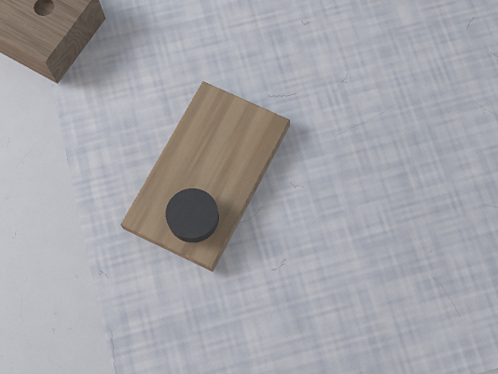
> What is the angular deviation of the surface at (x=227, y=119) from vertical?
90°
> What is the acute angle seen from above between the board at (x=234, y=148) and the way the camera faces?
31°
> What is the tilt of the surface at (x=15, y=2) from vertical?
90°
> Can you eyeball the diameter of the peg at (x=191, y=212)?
0.025m
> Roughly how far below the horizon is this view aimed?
70°
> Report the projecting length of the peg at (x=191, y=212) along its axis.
0.008m
